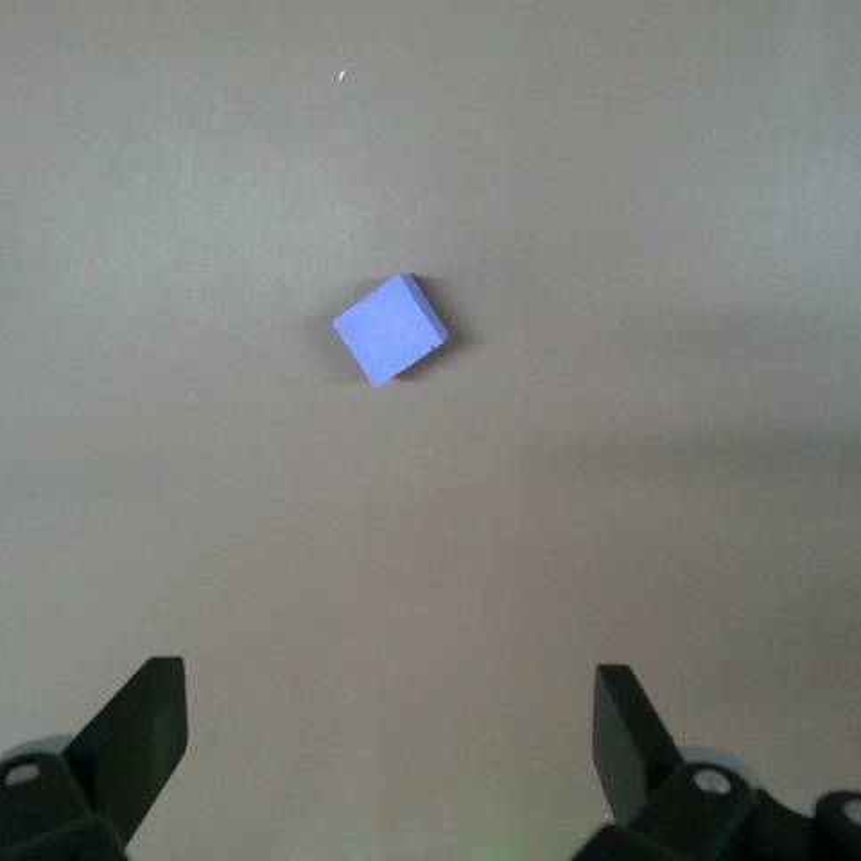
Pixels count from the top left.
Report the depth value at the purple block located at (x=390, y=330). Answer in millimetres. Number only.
504
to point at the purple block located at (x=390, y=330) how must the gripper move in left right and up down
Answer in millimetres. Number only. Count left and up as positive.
22, 110
